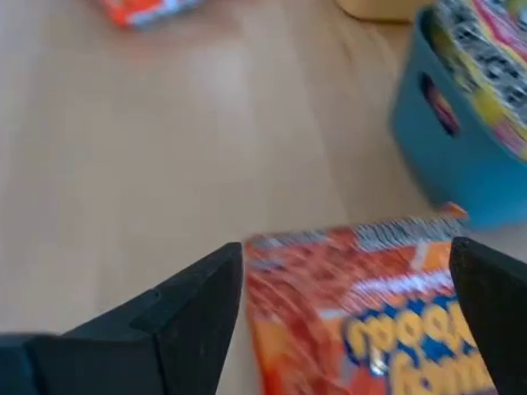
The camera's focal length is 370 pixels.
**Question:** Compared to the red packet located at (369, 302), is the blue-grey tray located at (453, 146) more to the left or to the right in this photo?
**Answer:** Right.

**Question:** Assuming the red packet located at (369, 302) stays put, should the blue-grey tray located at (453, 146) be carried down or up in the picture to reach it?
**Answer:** Down.

